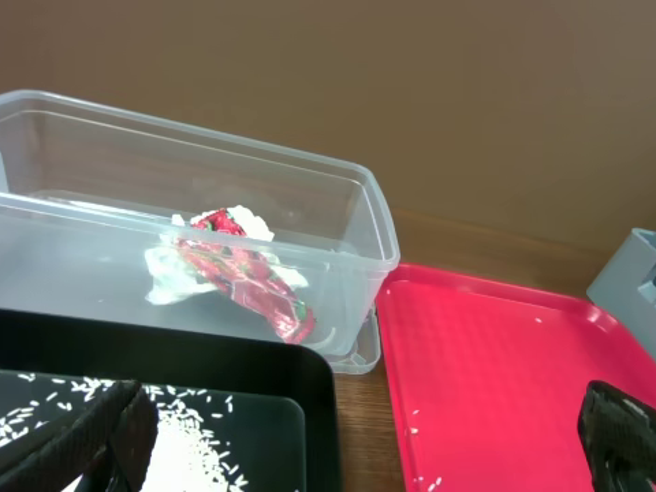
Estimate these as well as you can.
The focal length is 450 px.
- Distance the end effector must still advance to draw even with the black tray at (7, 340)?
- 13.5 centimeters or so.
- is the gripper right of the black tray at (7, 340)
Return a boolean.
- true
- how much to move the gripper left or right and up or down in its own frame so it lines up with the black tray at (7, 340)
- Go 21.0 centimeters to the left and 9.0 centimeters down.
